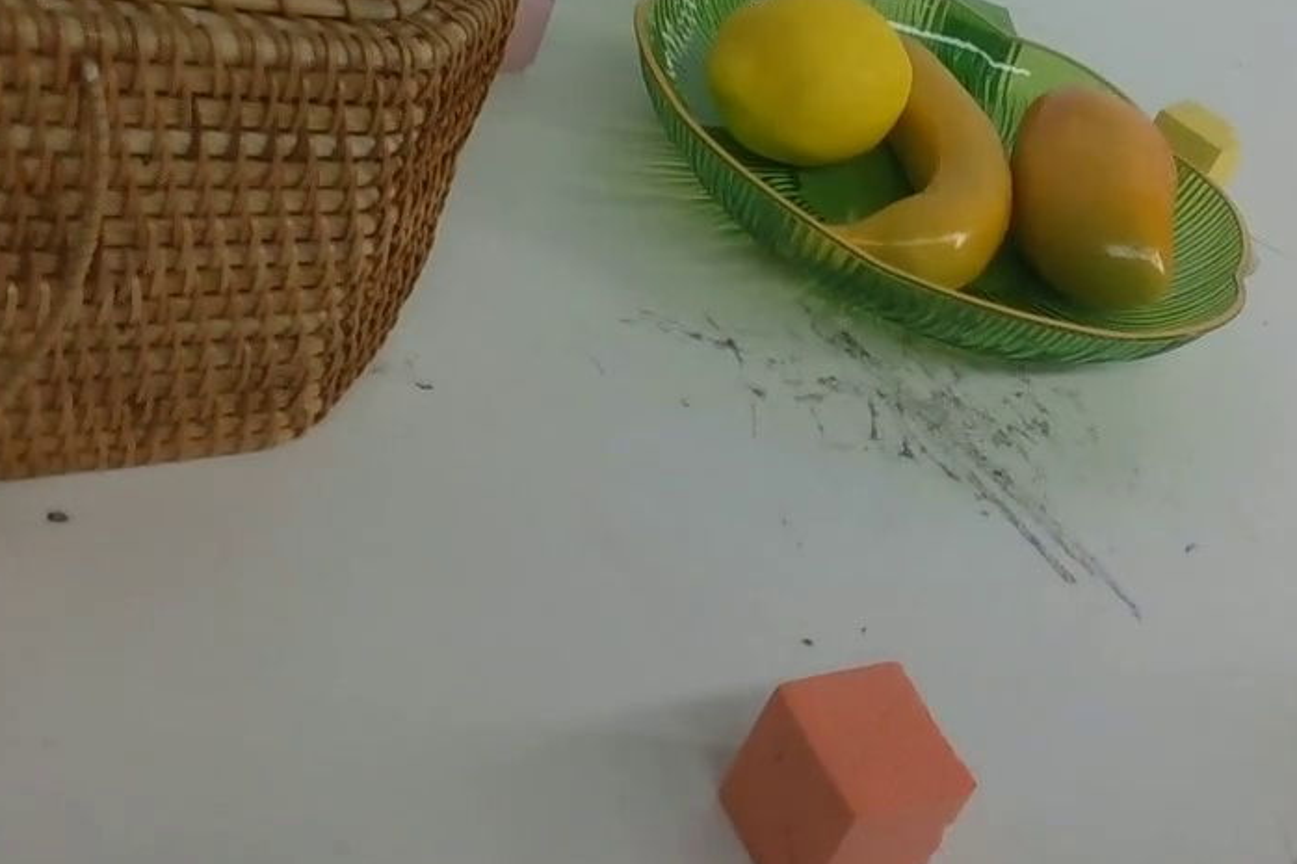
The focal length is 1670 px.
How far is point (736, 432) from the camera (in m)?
0.476
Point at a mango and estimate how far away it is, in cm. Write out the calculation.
Location: (1093, 166)
Edges: (1012, 195), (1174, 199)
Size in the image = √((1174 − 1012)² + (199 − 195)²) = 162 px
Real size ≈ 5.6 cm
Depth = focal length × real size / size in the image = 1670 × 5.6 / 162 = 57.7 cm
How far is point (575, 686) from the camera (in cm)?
38.3
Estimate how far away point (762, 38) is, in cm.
57.6
